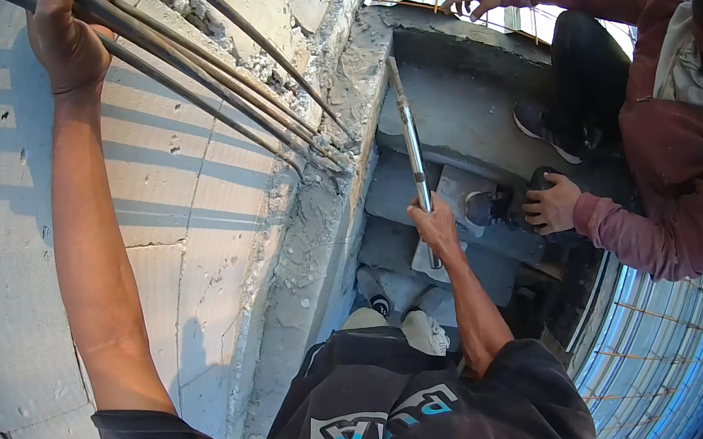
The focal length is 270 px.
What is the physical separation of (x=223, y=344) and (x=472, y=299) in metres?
0.533

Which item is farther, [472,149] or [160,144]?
[472,149]

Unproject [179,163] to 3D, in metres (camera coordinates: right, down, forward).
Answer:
(-0.232, -0.075, 0.309)

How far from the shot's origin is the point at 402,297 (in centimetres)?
127.9

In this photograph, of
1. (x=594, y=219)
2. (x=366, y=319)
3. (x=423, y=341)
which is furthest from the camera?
(x=366, y=319)

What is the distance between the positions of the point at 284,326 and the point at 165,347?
38.1cm

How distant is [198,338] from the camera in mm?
433

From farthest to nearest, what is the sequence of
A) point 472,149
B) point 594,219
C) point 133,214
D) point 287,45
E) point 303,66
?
point 472,149 → point 303,66 → point 287,45 → point 594,219 → point 133,214

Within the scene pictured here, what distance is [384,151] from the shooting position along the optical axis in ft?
3.138

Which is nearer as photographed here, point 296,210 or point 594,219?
point 594,219

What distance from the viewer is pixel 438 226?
468 mm

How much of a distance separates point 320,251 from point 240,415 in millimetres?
616

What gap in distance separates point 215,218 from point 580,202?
2.058 feet

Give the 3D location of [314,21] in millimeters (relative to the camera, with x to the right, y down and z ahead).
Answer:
(-82, -454, 497)

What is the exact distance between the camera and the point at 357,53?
0.644 metres

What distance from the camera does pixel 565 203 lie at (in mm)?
368

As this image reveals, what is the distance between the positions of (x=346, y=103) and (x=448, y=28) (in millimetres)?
371

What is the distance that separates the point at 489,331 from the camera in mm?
366

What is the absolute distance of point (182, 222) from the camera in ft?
1.135

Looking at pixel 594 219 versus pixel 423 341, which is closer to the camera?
pixel 594 219

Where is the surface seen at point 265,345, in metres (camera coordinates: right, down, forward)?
(-0.244, 0.363, 0.694)

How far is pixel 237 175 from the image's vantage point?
0.447 metres

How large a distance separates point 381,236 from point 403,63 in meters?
0.683
